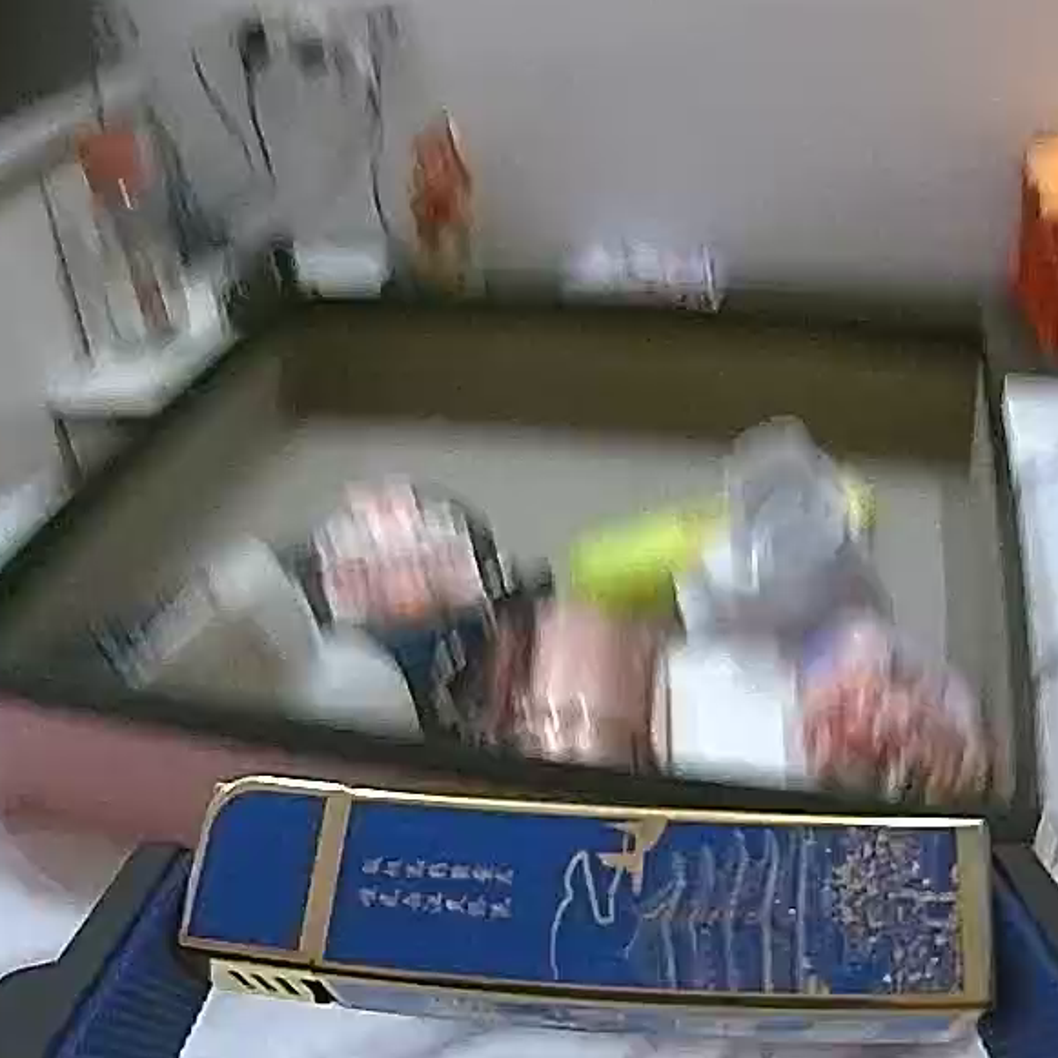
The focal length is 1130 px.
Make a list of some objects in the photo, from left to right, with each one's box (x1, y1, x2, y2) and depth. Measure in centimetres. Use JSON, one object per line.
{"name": "clear plastic bag", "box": [681, 419, 883, 645], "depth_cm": 28.4}
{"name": "clear plastic bag", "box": [801, 619, 989, 807], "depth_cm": 24.0}

